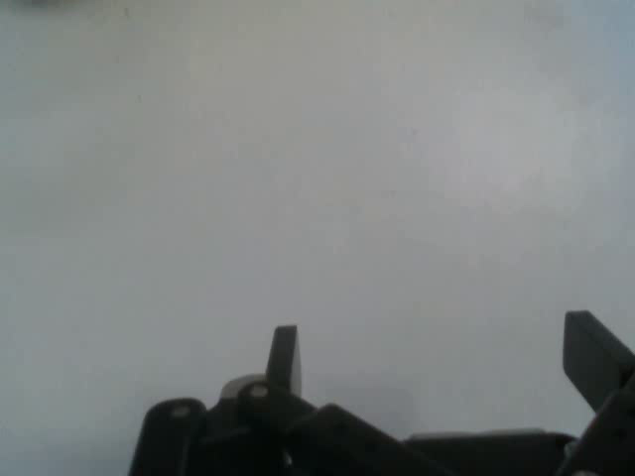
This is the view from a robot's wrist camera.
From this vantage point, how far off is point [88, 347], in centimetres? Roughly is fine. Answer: 31 centimetres
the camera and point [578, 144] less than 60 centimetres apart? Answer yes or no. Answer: yes
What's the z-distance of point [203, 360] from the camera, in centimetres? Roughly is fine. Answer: 31 centimetres
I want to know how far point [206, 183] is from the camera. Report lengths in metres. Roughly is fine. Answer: 0.32 metres
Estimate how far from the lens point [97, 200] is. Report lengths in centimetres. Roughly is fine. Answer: 32 centimetres
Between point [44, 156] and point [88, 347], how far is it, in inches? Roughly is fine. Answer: 4 inches
